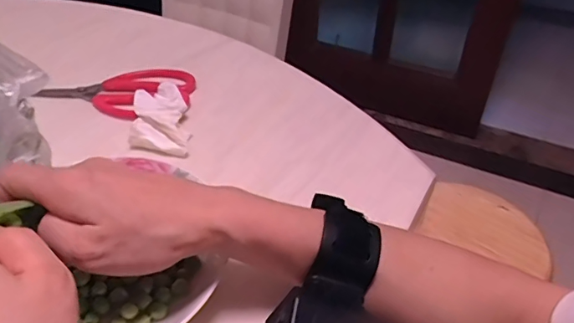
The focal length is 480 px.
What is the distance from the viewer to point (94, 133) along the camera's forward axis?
1.543ft

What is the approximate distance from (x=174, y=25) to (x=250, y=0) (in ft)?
1.890

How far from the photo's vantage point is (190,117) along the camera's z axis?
1.595 ft

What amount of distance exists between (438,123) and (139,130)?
1824 millimetres

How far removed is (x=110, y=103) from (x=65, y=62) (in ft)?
0.527

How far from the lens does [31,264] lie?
0.217m

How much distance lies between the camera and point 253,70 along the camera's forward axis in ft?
1.825

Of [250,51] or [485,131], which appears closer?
[250,51]

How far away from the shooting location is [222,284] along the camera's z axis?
31.4 cm

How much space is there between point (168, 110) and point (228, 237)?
0.230 metres

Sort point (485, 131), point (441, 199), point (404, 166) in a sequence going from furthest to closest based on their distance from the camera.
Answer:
point (485, 131), point (441, 199), point (404, 166)

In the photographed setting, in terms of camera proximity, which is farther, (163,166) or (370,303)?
(163,166)

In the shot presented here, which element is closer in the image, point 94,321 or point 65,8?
point 94,321

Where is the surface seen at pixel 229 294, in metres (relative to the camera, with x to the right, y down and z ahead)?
(-0.037, 0.086, 0.312)

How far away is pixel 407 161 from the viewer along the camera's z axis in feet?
1.408

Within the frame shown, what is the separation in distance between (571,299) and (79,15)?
2.197 feet

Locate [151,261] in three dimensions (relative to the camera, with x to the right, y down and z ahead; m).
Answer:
(-0.071, 0.053, 0.254)

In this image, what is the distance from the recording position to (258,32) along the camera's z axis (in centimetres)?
121.3

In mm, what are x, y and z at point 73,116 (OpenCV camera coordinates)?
(-218, -46, 492)

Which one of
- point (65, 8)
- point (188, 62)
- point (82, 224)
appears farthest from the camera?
point (65, 8)

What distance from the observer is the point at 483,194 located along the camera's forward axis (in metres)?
0.883

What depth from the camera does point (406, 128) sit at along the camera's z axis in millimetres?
1967

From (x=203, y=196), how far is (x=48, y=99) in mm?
322
